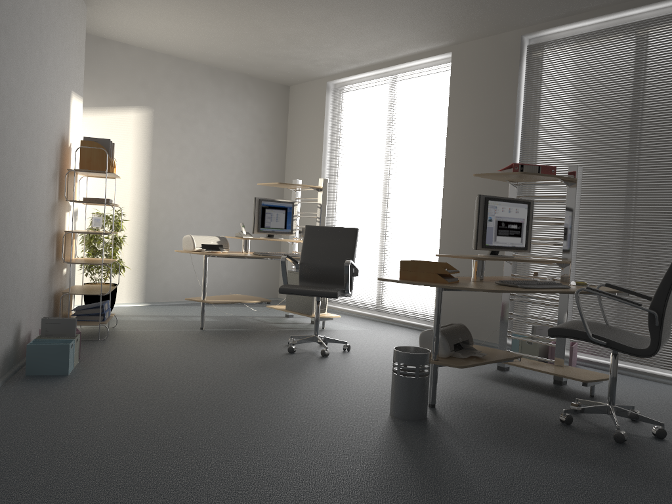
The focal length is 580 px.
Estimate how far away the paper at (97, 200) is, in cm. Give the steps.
Edge pixels: (82, 200), (112, 201)
Real size ~ 26.4 cm
Size in pixels = sqrt((112 - 82)**2 + (201 - 200)**2) = 30 px
Distance from the camera = focal length * real size / size in pixels = 580 * 26.4 / 30 = 510.4 cm
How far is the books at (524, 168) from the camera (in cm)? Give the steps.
Edge pixels: (498, 170), (556, 174)
Real size ~ 41.2 cm
Size in pixels = sqrt((556 - 498)**2 + (174 - 170)**2) = 58 px
Distance from the camera = focal length * real size / size in pixels = 580 * 41.2 / 58 = 412.0 cm
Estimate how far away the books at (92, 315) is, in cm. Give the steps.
Edge pixels: (76, 317), (110, 314)
Real size ~ 29.5 cm
Size in pixels = sqrt((110 - 76)**2 + (317 - 314)**2) = 34 px
Distance from the camera = focal length * real size / size in pixels = 580 * 29.5 / 34 = 503.2 cm
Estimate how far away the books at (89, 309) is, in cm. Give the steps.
Edge pixels: (73, 309), (110, 309)
Real size ~ 32.1 cm
Size in pixels = 110 - 73 = 37 px
Distance from the camera = focal length * real size / size in pixels = 580 * 32.1 / 37 = 503.2 cm
